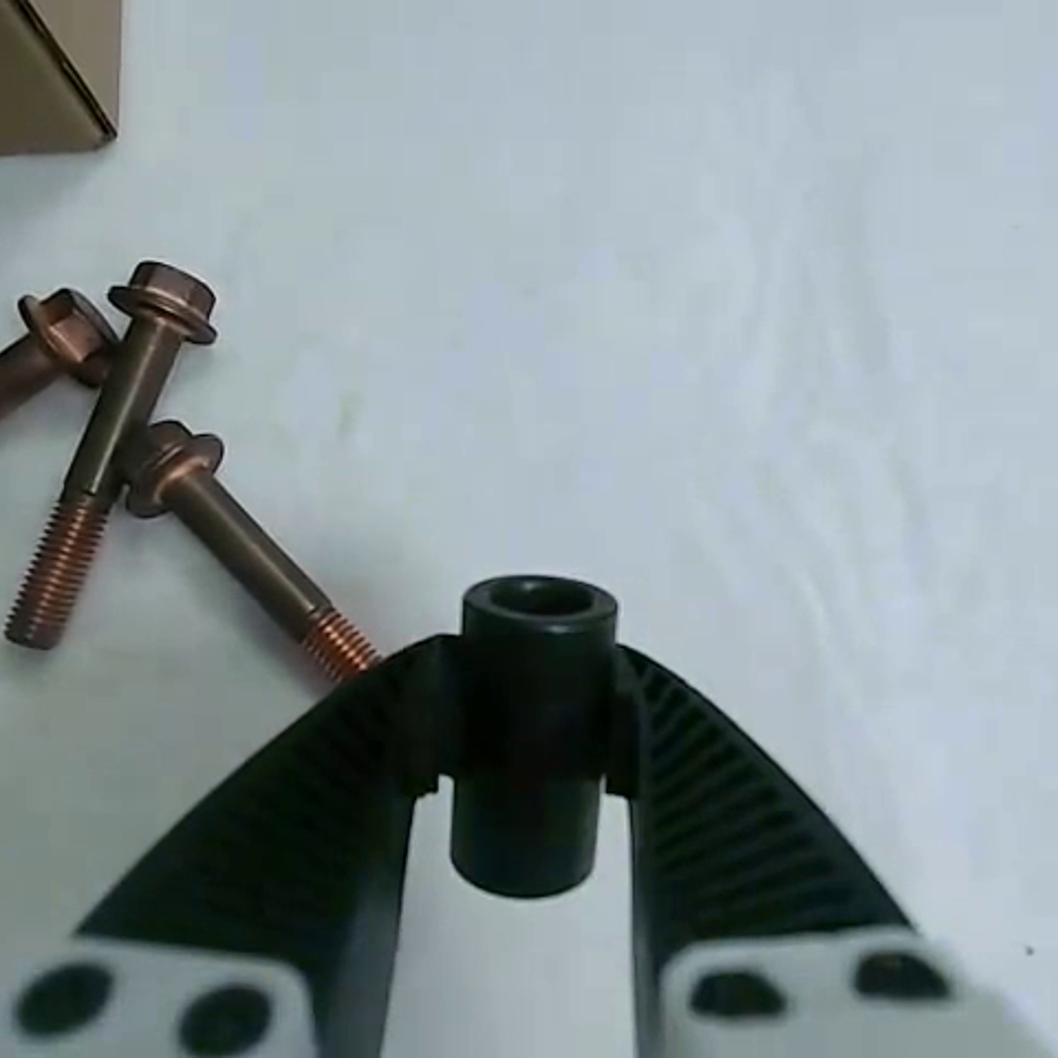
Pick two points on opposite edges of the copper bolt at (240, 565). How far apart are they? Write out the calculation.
Physical span ≈ 5.0 cm
Edges: (143, 433), (303, 649)
Span in pixels = √((303 − 143)² + (649 − 433)²) = 269 px
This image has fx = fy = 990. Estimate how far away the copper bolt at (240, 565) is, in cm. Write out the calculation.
Depth = focal length × physical span ÷ span in pixels = 990 × 5.0 ÷ 269 = 18.4 cm
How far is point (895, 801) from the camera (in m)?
0.178
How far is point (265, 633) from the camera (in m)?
0.187
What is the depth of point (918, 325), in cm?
20.2
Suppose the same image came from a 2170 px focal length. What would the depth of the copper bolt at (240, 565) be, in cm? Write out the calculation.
Depth = focal length × physical span ÷ span in pixels = 2170 × 5.0 ÷ 269 = 40.3 cm
